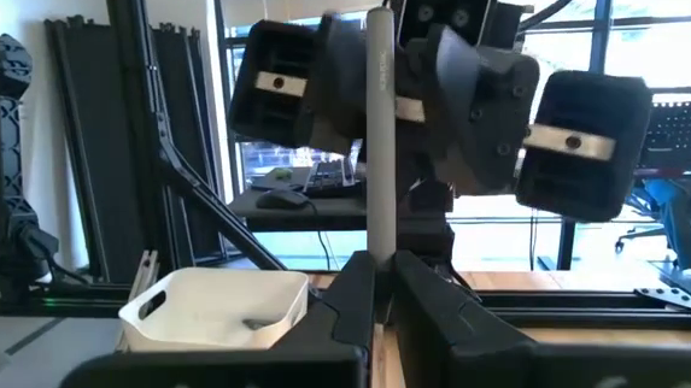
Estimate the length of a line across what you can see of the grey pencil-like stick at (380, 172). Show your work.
True span ≈ 7.0 cm
Opposite edges: (378, 7), (382, 264)
Span in pixels = √((382 - 378)² + (264 - 7)²) = 257 px
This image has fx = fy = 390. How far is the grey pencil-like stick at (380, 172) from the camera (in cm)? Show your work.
Distance = focal length × true span / span in pixels = 390 × 7.0 / 257 = 10.6 cm
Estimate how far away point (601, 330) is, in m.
0.512
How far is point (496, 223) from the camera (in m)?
3.240
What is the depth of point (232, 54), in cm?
327.6
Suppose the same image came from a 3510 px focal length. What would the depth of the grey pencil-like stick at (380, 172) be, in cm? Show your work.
Distance = focal length × true span / span in pixels = 3510 × 7.0 / 257 = 95.6 cm
